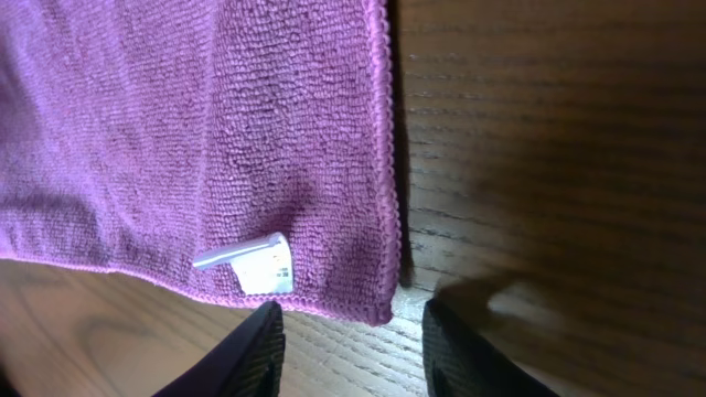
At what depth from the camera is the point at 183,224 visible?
130 millimetres

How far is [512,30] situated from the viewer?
0.228 feet

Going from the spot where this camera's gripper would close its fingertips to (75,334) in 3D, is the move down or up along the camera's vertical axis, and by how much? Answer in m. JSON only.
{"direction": "down", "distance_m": 0.057}

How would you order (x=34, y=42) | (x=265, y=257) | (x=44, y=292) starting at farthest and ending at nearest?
(x=44, y=292) → (x=34, y=42) → (x=265, y=257)

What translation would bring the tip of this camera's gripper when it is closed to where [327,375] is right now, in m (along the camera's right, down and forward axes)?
(-0.008, 0.026, 0.026)

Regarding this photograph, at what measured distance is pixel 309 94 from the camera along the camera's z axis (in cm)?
9.4

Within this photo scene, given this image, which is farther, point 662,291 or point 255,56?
point 255,56

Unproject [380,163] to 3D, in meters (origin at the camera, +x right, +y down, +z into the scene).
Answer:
(0.007, -0.008, 0.085)

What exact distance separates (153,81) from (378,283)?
0.105 metres

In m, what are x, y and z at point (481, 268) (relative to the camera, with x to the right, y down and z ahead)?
(0.031, 0.017, 0.085)

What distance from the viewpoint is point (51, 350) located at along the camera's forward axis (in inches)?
10.67

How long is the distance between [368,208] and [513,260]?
1.39 inches

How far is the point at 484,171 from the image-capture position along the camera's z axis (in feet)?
0.259

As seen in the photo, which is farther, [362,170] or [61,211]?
[61,211]

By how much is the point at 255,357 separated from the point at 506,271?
0.188 ft

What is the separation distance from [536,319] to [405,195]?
4.1 cm

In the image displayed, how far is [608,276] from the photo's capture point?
2.84 inches

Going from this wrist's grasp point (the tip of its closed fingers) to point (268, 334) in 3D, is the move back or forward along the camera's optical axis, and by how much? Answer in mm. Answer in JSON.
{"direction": "back", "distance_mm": 19}

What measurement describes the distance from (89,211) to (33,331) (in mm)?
201

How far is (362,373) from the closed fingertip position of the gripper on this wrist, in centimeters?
2.8

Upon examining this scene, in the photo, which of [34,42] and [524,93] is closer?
[524,93]

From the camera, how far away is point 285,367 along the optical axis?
131 millimetres

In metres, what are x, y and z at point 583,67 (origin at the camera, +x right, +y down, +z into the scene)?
(0.043, -0.024, 0.065)

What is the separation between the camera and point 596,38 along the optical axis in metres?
0.063

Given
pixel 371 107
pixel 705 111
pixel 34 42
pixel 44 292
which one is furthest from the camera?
pixel 44 292

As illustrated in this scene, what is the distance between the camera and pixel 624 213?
0.223ft
